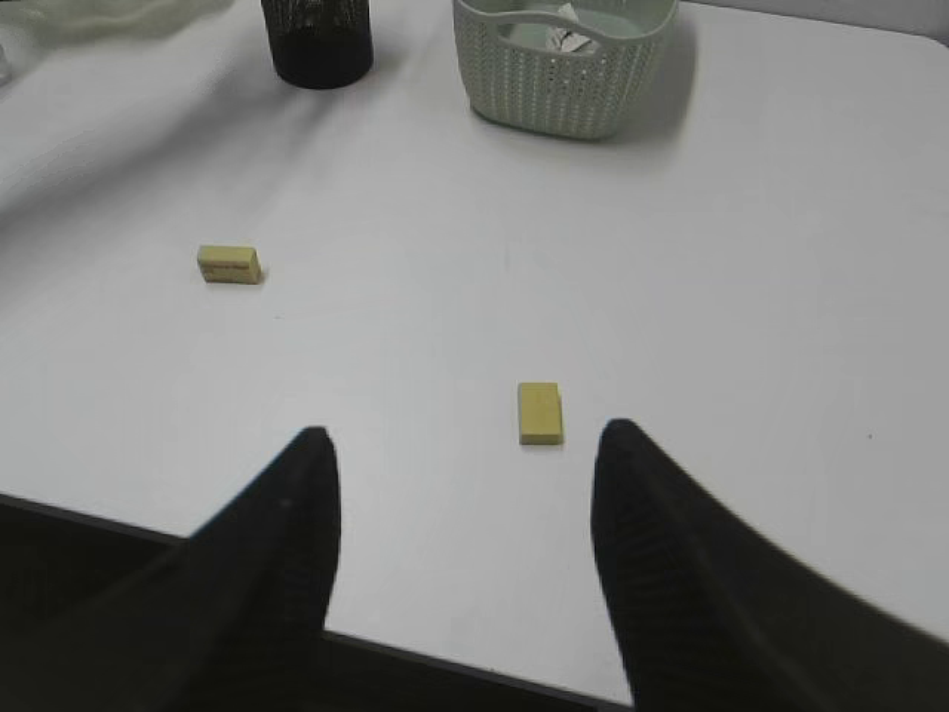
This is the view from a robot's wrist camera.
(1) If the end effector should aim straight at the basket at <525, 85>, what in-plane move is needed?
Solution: 4.5 cm right and 1.9 cm up to line up with the basket at <525, 85>.
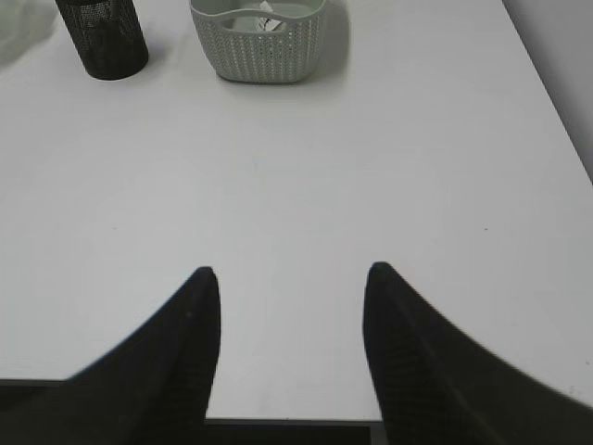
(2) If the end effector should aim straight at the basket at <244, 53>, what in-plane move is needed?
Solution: 4.6 cm left and 1.9 cm up to line up with the basket at <244, 53>.
